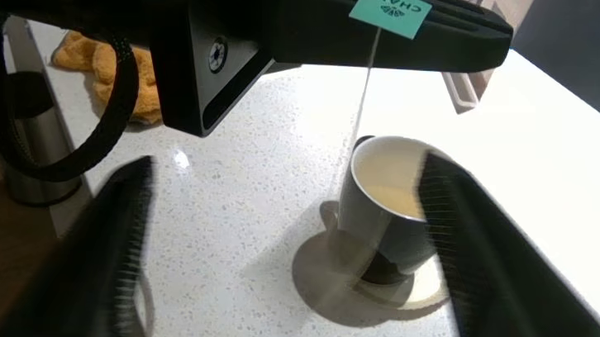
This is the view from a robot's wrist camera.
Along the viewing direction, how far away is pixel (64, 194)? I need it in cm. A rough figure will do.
150 centimeters
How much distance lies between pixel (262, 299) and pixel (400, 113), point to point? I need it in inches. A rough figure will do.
12 inches
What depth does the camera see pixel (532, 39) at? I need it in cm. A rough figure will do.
177 centimeters
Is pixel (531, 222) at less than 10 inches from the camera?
no
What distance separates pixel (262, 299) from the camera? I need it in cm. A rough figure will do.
42 centimeters
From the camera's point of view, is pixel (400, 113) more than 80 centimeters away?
no
